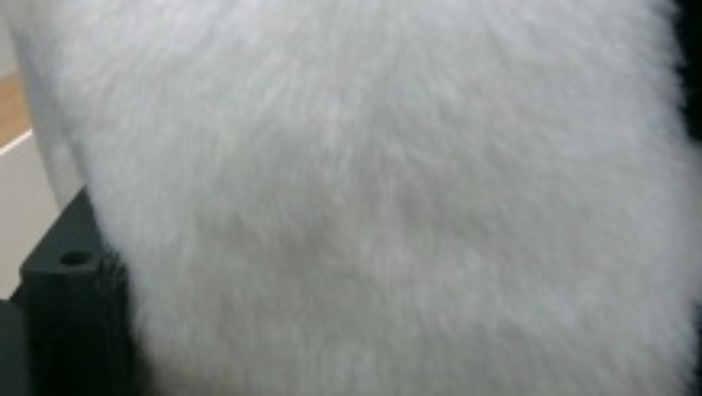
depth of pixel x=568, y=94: 2.8 inches
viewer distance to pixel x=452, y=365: 2.9 inches
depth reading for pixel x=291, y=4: 2.7 inches
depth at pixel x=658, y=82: 2.9 inches
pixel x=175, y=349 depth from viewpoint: 3.1 inches
